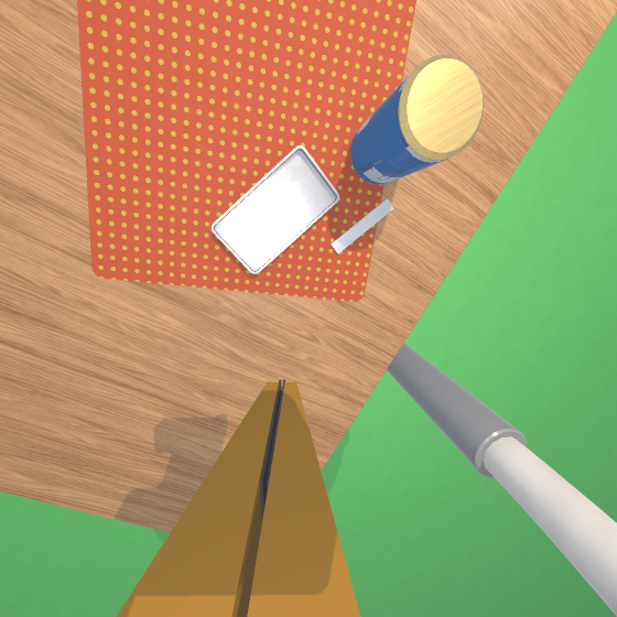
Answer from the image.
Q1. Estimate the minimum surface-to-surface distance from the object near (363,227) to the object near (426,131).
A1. 1.6 centimeters.

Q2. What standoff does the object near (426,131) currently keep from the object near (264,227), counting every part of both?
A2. 3.1 centimeters.

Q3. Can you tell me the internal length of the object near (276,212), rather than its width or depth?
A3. 12.5 centimeters.

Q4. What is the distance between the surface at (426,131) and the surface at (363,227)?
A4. 13.5 centimeters.

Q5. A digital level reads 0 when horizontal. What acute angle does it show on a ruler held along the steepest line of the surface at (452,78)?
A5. 0°.

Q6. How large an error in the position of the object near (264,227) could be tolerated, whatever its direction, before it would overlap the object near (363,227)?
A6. 3.2 centimeters.

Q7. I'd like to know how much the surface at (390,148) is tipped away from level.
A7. 90°.

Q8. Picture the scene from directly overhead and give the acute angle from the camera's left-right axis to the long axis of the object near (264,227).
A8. 41°.

